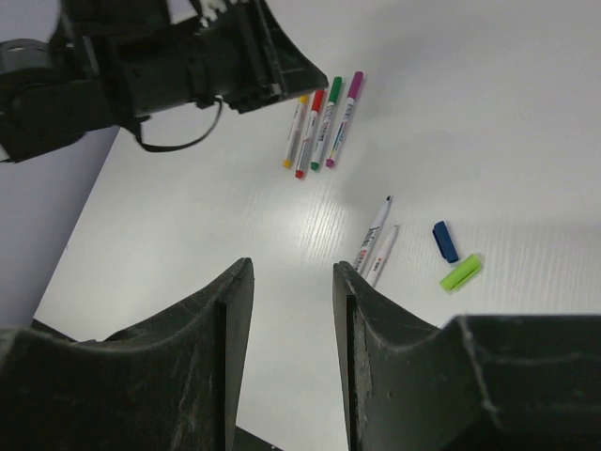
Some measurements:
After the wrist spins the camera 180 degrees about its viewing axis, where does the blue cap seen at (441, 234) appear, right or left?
left

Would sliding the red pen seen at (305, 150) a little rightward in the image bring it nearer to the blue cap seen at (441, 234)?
yes

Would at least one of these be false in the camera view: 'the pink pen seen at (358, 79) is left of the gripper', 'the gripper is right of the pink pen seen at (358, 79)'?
yes

